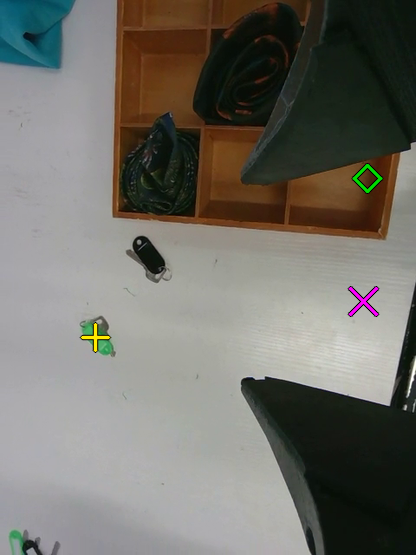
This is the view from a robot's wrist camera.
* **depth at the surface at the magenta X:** 0.352 m
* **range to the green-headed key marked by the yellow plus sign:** 0.414 m
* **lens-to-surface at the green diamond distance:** 0.327 m
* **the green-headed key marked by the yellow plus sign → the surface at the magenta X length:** 0.311 m
